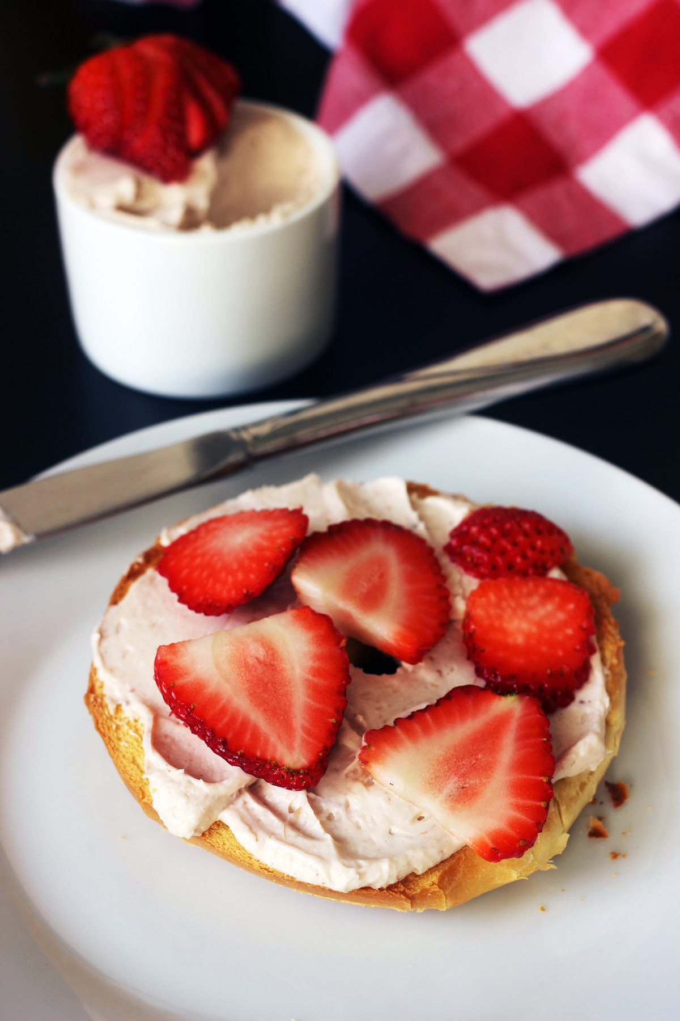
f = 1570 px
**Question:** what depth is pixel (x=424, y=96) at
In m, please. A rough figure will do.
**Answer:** approximately 0.52 m

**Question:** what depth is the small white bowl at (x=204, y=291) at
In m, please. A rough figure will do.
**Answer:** approximately 0.40 m

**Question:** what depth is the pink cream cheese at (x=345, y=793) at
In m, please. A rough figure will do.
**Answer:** approximately 0.30 m

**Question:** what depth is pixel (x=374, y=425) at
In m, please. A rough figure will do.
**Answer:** approximately 0.40 m

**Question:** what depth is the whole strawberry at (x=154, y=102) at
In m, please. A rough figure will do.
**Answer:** approximately 0.41 m

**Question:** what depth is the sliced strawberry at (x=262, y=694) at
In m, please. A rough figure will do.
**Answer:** approximately 0.30 m

